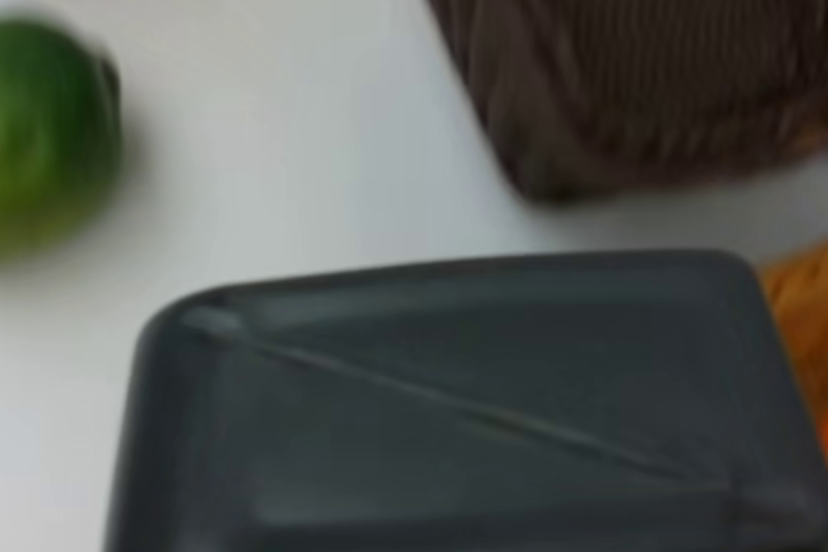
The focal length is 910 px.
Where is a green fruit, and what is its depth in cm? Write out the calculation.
Pixel: (31, 123)
Edges: (31, 20), (31, 247)
Size in the image = 247 − 20 = 227 px
Actual size ≈ 7.1 cm
Distance = focal length × actual size / size in the image = 910 × 7.1 / 227 = 28.5 cm
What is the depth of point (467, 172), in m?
0.342
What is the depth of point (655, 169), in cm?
27.3
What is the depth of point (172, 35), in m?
0.325
